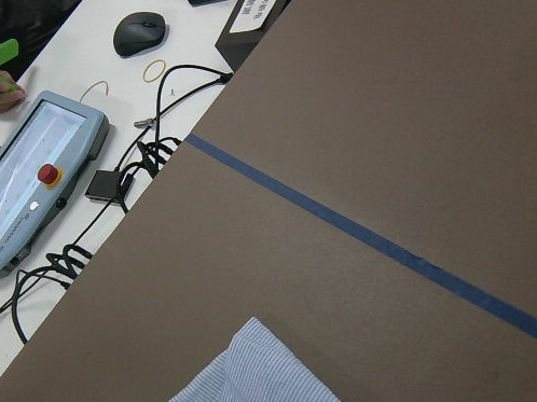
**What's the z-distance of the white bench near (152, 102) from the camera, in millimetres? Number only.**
754

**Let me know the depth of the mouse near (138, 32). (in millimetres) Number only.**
823

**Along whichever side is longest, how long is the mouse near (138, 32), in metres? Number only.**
0.098

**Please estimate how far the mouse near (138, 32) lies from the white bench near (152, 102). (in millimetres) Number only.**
155

